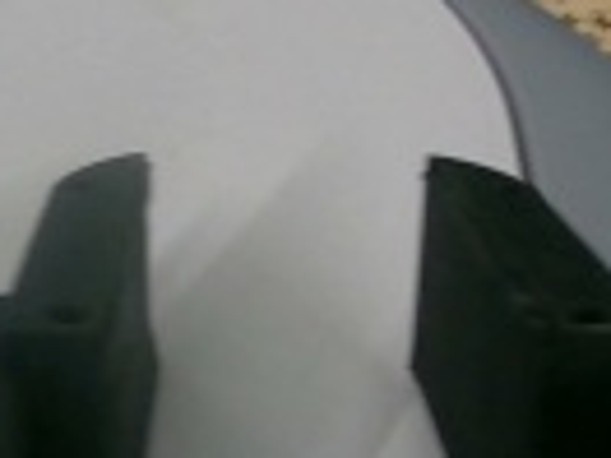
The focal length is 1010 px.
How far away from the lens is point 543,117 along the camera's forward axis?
145mm

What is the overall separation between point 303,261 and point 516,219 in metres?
0.02

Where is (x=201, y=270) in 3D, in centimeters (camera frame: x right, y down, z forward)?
(-1.0, 0.4, 9.9)

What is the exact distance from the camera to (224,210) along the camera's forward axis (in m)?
0.10

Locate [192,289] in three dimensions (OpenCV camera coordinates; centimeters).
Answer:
(-1.1, 0.6, 9.8)

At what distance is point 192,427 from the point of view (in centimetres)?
9.3

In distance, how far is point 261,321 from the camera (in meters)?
0.10

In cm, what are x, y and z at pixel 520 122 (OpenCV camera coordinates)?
(2.9, -1.5, 14.3)

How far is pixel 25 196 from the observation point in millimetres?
98

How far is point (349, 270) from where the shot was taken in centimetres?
10.2

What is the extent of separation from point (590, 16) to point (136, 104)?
11.84 inches

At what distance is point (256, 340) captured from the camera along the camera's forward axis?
0.10 m

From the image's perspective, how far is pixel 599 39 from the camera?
37.3cm

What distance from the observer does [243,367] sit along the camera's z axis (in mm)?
96

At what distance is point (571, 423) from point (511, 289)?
1.0 cm
